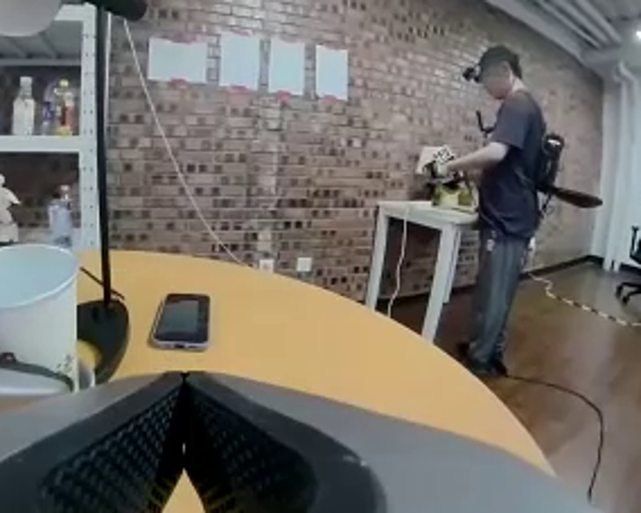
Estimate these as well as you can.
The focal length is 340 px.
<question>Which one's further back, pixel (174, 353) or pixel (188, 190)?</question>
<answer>In terms of distance to the camera, between pixel (174, 353) and pixel (188, 190) the larger belongs to pixel (188, 190).</answer>
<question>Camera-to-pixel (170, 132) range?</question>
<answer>Measured from the camera, pixel (170, 132) is 145cm away.</answer>
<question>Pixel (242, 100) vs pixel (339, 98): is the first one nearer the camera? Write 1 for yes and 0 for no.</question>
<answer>1</answer>
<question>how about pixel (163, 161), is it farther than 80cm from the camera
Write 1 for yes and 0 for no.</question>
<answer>1</answer>
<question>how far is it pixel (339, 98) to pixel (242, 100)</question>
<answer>As the crow flies, pixel (339, 98) to pixel (242, 100) is 59cm.</answer>
